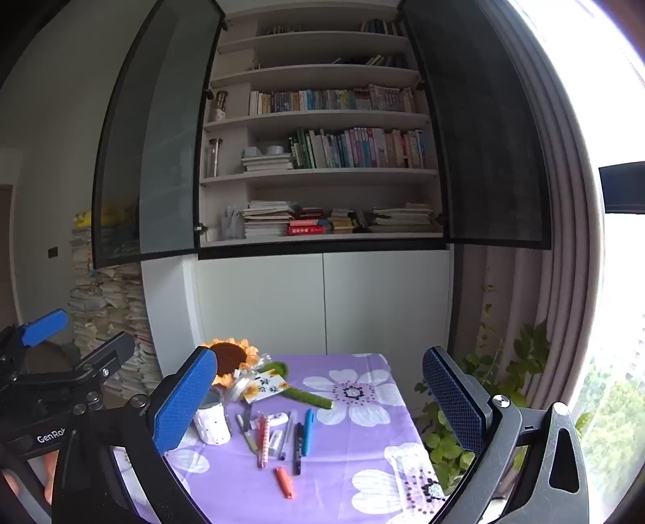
Camera distance of the blue pen at (308, 431)? Tell me briefly.
Depth: 41.1 cm.
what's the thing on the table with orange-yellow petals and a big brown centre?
a fake sunflower
Pixel (332, 65) is how far from the orange pen at (284, 482)? Tell me briefly.
Estimated: 140.8 cm.
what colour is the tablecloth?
it's purple with white flowers on it.
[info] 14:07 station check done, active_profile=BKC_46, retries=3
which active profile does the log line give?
BKC_46
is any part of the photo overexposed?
yes, the window on the right side is blown out to white.
In this picture, how far from the camera is the orange pen at (284, 482)? Tell me briefly.
Close to 28.3 cm.
